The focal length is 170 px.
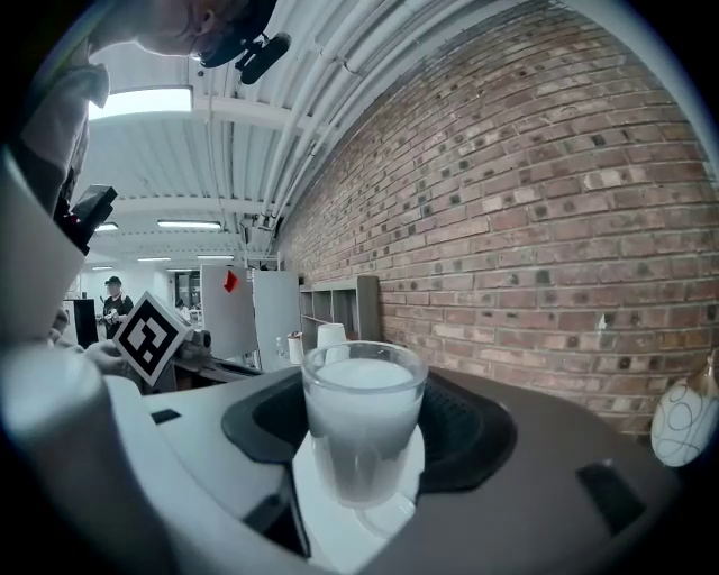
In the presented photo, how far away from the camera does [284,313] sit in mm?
1691

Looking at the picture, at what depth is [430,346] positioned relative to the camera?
0.633m

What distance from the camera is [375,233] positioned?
0.873 m

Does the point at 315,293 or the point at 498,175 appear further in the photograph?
the point at 315,293

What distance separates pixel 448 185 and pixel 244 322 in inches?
72.71

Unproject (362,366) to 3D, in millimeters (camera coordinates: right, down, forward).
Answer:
(-1, 42, 86)

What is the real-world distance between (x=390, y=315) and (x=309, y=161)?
1566 millimetres

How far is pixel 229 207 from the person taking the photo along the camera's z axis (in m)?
2.298

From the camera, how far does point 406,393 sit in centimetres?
6.2

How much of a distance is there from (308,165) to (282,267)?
1911 mm

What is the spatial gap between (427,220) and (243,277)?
1628mm

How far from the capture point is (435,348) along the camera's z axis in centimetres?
61.5

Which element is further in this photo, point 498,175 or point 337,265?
point 337,265

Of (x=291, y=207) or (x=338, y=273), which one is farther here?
(x=291, y=207)

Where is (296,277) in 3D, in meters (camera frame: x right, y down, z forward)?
(-0.743, -0.108, 1.800)

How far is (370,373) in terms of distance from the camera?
8.2 cm

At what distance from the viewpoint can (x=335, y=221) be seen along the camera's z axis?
123.4 cm
